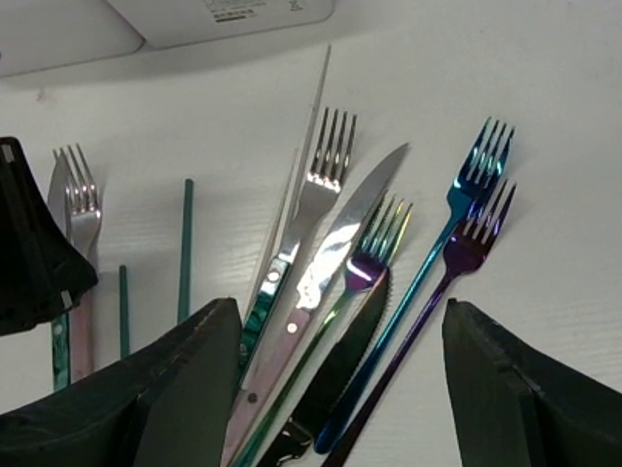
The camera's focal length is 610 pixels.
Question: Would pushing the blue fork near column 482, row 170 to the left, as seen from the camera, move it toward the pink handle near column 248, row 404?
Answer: Yes.

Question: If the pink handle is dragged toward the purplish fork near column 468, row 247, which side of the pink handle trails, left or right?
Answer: Left.

